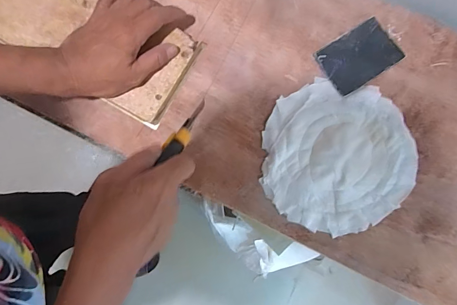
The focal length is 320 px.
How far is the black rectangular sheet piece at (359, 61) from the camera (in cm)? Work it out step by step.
Opposite edges: (325, 76), (388, 34)
True span ≈ 9.6 cm
Apparent span = √((388 - 325)² + (76 - 34)²) = 76 px
Distance from the camera = focal length × true span / apparent span = 320 × 9.6 / 76 = 40.4 cm
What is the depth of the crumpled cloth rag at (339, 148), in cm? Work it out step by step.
Opposite edges: (330, 83), (331, 237)
True span ≈ 18.1 cm
Apparent span = √((331 - 330)² + (237 - 83)²) = 154 px
Distance from the camera = focal length × true span / apparent span = 320 × 18.1 / 154 = 37.6 cm
